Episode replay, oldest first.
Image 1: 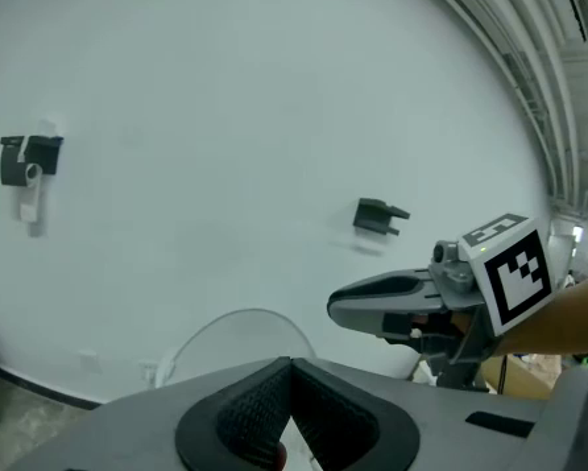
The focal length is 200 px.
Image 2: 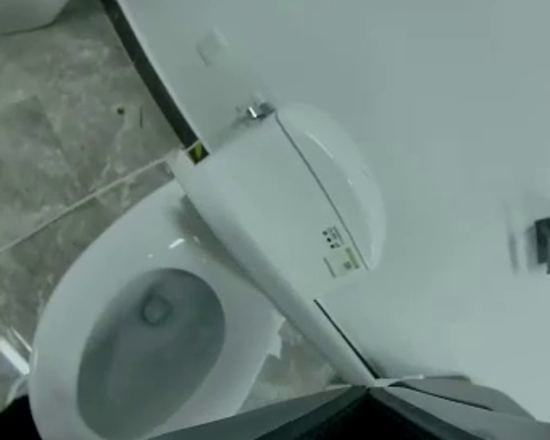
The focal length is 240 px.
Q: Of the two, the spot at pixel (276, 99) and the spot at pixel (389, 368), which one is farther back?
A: The spot at pixel (389, 368).
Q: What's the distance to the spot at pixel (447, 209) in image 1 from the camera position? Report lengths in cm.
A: 85.5cm.
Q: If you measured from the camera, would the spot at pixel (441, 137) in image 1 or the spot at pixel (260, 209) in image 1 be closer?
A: The spot at pixel (260, 209) in image 1.
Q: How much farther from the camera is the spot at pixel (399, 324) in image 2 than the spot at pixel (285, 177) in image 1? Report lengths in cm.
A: 31.2cm.
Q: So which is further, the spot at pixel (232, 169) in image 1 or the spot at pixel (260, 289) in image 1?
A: The spot at pixel (260, 289) in image 1.
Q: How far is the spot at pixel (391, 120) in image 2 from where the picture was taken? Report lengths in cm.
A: 57.7cm.
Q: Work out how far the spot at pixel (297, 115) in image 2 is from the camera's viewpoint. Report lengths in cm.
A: 42.8cm.
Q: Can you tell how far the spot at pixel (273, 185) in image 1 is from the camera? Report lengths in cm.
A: 57.6cm.
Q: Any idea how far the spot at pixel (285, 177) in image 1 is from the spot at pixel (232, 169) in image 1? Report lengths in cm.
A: 15.2cm.
